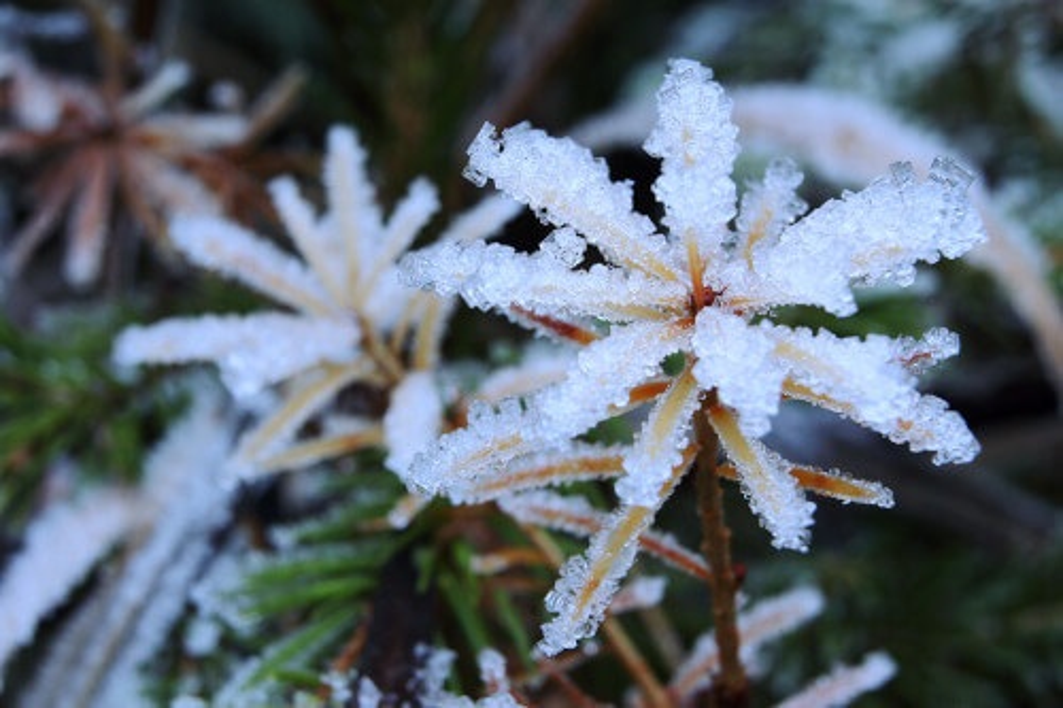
[request] need width of the frosted stalk located at (x=536, y=281)
Answer in centimeters. Reply in plain English.
[reply] The width across the frosted stalk located at (x=536, y=281) works out to 0.4 centimetres.
[request] Depth estimate for the frosted stalk located at (x=536, y=281), please. Answer in centimeters. Reply in plain English.
[reply] Measured from the camera, the frosted stalk located at (x=536, y=281) is 10.5 centimetres away.
[request] What's your best estimate of how long the frosted stalk located at (x=536, y=281) is (centimeters)? Reply in plain English.
[reply] A ruler laid along the frosted stalk located at (x=536, y=281) would read about 2.1 centimetres.
[request] which is deeper the brown stem located at (x=611, y=630) or the twig located at (x=721, y=566)
Reply in plain English.
[reply] Of the pair the brown stem located at (x=611, y=630) and the twig located at (x=721, y=566), the one farther out is the brown stem.
[request] Find the real distance, not the image one, between the twig located at (x=721, y=566) and the frosted stalk located at (x=536, y=281). Answer in centimeters. Reply in plain English.
[reply] The straight-line distance between the twig located at (x=721, y=566) and the frosted stalk located at (x=536, y=281) is 2.9 centimetres.
